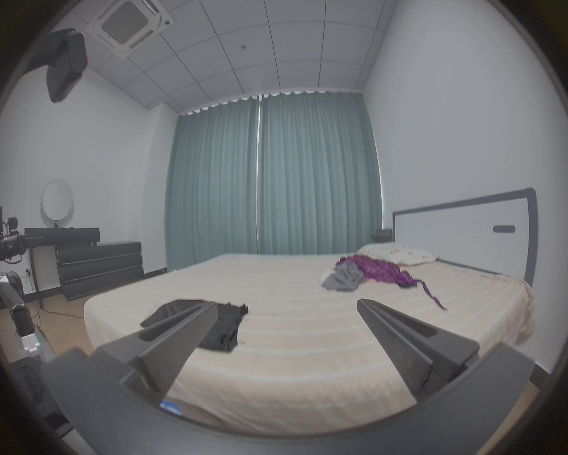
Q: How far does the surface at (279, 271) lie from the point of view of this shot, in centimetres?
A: It's 102 cm away.
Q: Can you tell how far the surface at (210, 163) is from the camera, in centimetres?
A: Depth: 211 cm.
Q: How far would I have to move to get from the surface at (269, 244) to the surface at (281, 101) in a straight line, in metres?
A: 2.20 m
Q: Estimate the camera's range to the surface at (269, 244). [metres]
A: About 2.01 m from the camera.
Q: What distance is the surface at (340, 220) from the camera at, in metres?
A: It's roughly 1.92 m from the lens.
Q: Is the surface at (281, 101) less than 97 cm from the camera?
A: no
